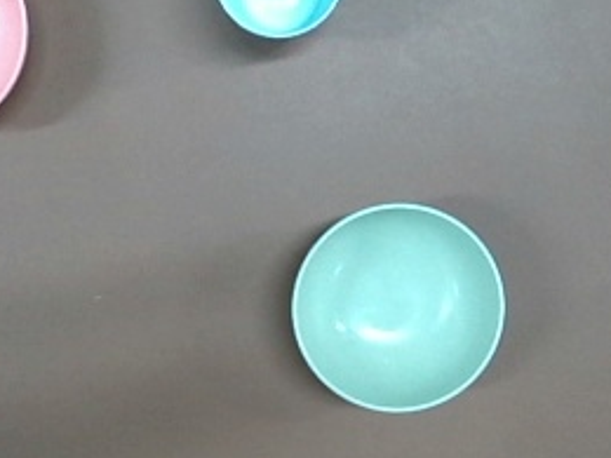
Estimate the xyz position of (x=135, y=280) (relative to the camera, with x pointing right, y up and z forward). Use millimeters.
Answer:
(-120, -36, 634)

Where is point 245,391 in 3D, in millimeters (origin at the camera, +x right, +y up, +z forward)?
(-43, -115, 645)

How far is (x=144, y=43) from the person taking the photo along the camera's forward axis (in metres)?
0.62

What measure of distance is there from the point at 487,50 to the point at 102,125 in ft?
0.88

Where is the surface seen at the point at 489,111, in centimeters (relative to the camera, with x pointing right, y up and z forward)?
(12.6, 8.1, 62.7)

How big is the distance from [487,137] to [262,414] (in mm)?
250

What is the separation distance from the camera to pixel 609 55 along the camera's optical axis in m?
0.62

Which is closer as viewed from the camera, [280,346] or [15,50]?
[15,50]

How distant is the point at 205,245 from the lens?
2.077 feet

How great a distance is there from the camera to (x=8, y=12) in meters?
0.59

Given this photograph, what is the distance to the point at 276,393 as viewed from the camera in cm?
64.6

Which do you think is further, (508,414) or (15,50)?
(508,414)

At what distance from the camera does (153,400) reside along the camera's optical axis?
0.64 metres

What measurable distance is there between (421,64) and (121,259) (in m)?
0.25

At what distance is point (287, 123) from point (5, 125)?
195mm

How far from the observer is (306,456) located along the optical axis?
65.1cm

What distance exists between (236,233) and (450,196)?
0.15 meters

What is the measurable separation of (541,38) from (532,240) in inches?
5.45

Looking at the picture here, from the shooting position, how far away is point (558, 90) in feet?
2.05

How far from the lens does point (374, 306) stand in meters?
0.64
